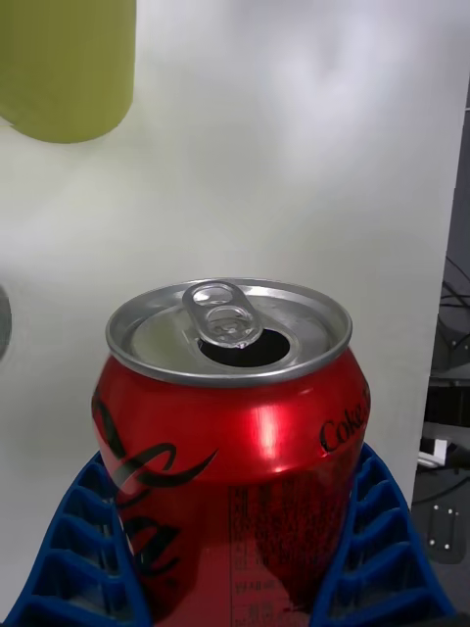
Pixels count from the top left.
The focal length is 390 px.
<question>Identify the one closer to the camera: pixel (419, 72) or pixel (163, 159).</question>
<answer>pixel (163, 159)</answer>
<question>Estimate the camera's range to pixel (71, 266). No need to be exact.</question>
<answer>about 39 cm</answer>
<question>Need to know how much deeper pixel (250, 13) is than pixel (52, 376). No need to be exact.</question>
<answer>about 18 cm</answer>
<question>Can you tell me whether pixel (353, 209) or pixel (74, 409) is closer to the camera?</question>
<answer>pixel (74, 409)</answer>
